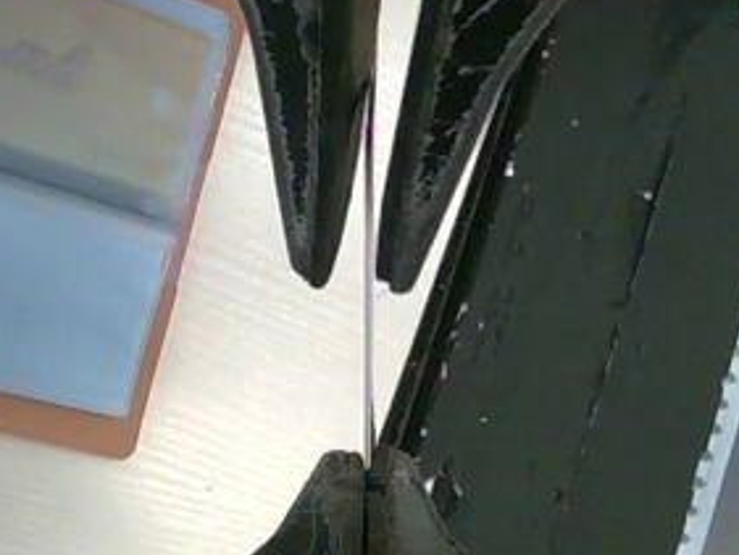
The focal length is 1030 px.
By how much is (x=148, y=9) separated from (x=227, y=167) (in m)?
0.055

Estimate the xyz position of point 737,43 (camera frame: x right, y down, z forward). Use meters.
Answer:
(0.146, -0.092, 0.414)

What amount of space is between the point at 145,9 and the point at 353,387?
0.464 ft

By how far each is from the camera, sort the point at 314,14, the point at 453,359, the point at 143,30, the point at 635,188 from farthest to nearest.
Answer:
the point at 635,188
the point at 453,359
the point at 143,30
the point at 314,14

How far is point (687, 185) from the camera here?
1.323 feet

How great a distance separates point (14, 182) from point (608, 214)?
0.699 ft

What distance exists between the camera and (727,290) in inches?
16.03

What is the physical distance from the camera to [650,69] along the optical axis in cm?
40.0

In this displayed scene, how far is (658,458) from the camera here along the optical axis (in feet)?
1.287

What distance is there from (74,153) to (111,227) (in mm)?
25

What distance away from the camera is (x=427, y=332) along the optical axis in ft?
1.202

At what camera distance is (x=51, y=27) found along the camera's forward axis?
32.0 centimetres

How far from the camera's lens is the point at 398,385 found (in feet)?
1.187

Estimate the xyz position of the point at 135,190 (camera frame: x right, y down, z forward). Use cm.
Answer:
(-7.4, -2.7, 32.5)

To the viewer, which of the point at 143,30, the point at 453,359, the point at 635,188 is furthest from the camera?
the point at 635,188

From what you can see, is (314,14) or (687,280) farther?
(687,280)

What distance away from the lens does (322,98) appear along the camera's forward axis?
4.07 inches

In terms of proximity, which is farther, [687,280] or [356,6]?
[687,280]

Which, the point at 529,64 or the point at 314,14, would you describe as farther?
the point at 529,64

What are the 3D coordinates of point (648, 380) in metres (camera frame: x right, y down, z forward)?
(0.107, 0.040, 0.392)

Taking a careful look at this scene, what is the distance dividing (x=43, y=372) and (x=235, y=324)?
64mm

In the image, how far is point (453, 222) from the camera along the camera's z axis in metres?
0.373

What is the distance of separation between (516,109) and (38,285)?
18.2 cm
